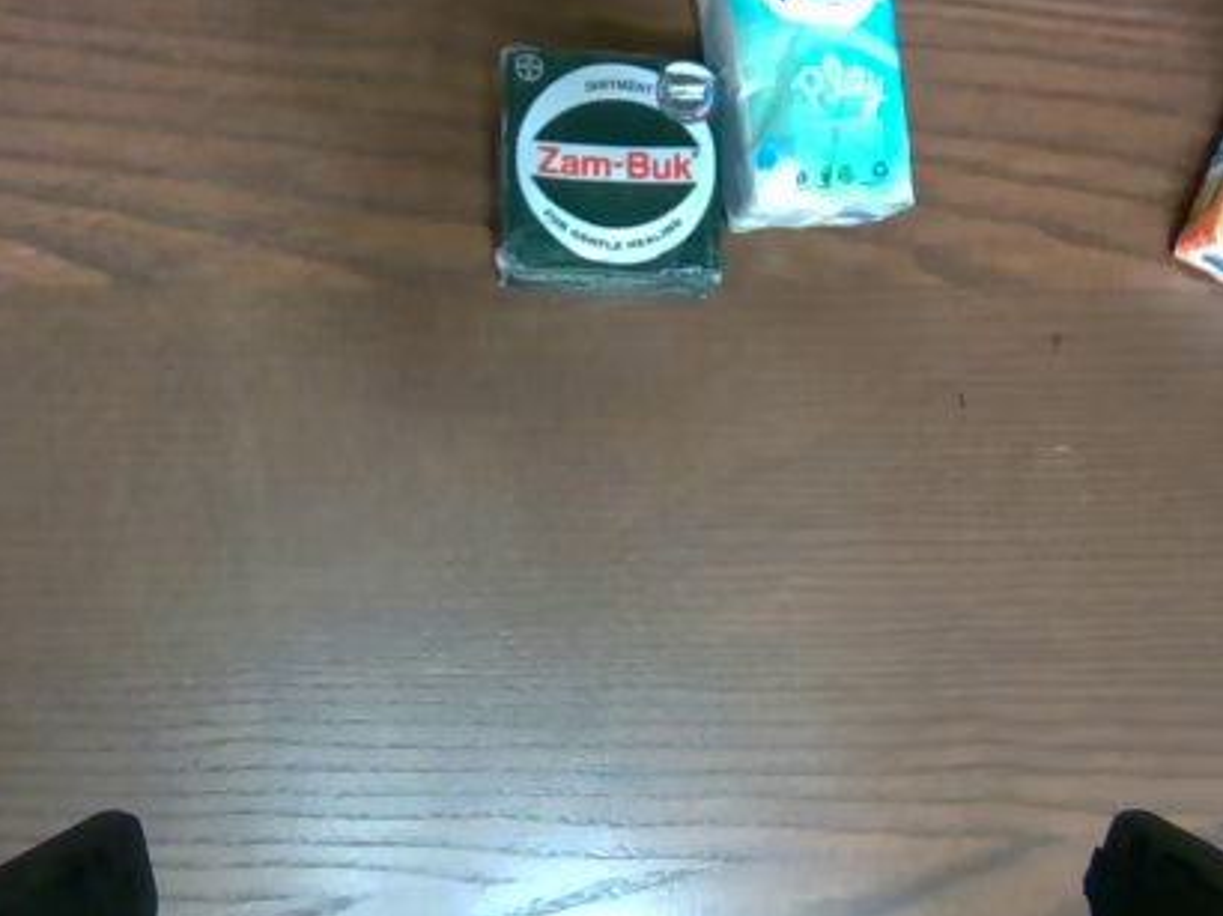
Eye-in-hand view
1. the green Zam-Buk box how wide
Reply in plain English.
Measured across, the green Zam-Buk box comes to 5.9 centimetres.
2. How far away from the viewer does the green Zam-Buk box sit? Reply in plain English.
Along the camera's viewing axis, the green Zam-Buk box is 27.0 centimetres out.
